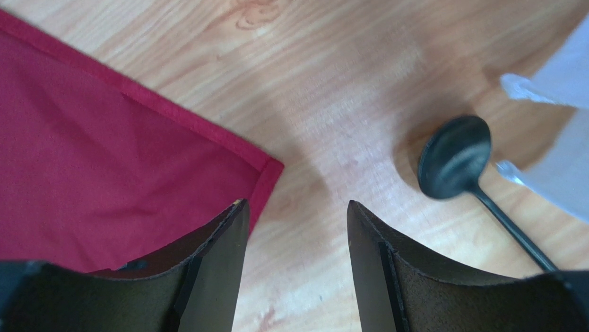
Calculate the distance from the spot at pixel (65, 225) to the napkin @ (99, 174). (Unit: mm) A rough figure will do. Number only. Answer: 36
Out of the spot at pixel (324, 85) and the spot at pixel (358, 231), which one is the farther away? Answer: spot at pixel (324, 85)
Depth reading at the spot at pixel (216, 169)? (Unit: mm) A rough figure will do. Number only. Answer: 173
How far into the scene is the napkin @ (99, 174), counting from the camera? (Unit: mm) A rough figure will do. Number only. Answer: 171
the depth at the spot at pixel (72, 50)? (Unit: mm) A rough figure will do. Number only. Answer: 162
